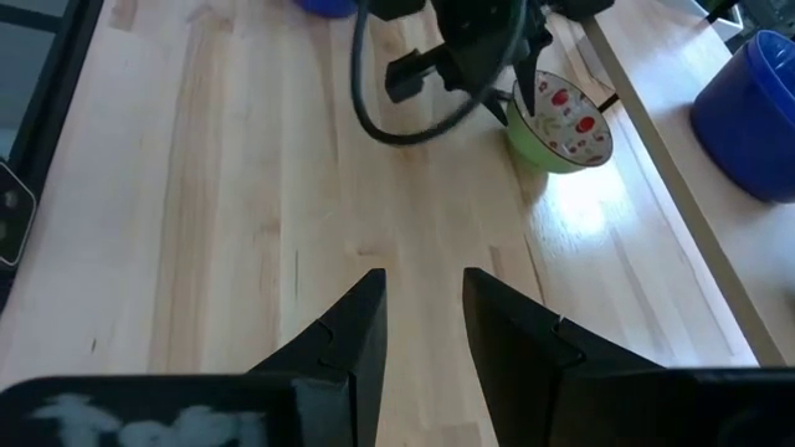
[request] how far to strafe and how far to raise or lower to aim at the deep blue mini bowl at (x=743, y=107)
In inches, please. Round it. Write numbers in words.
[reply] eight inches to the right and one inch up
[request] hmm, the floral mini bowl at (x=562, y=138)... left of my hand or right?
[reply] right
[request] How far must I push the gripper forward so the fingertips line up with the deep blue mini bowl at (x=743, y=107), in inches? Round it. Write numbers in words.
[reply] six inches
